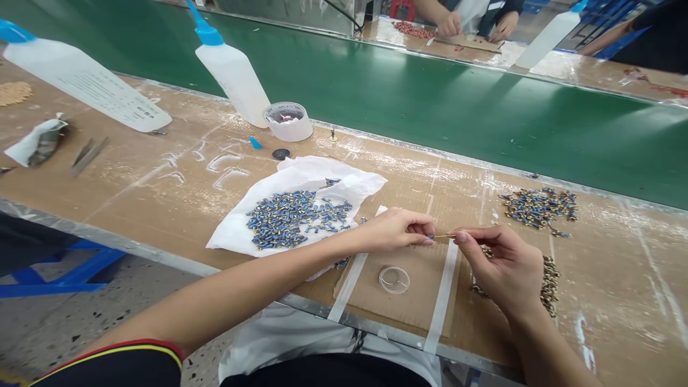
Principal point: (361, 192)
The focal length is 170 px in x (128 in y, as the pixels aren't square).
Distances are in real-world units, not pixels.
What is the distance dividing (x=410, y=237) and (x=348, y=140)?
0.294m

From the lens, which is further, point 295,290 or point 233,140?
point 233,140

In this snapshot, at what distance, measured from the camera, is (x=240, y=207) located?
27.0cm

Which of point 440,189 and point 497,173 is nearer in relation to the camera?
point 440,189

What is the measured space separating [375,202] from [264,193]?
19.2 centimetres

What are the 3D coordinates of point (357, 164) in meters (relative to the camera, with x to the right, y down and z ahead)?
(-0.009, -0.075, 0.344)

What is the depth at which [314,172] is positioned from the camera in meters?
0.302

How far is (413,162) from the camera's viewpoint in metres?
0.364

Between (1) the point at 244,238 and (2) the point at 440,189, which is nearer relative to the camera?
(1) the point at 244,238

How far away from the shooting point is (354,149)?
0.368 meters

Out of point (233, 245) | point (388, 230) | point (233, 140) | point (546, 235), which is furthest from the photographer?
point (233, 140)

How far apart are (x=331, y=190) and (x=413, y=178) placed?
0.545 ft

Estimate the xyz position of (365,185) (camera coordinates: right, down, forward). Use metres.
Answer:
(0.006, -0.018, 0.283)

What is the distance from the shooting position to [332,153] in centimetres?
35.6

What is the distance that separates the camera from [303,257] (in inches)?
7.89

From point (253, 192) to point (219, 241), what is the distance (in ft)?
0.338

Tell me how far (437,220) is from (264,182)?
0.311 metres

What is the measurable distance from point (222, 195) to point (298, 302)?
0.254m

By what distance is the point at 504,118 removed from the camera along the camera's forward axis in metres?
0.513

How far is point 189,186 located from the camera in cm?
29.9

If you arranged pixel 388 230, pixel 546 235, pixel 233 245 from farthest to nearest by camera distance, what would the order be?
pixel 546 235, pixel 233 245, pixel 388 230

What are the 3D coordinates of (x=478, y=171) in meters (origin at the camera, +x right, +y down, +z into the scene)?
(0.250, -0.061, 0.365)

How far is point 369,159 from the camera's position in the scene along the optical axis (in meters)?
0.355
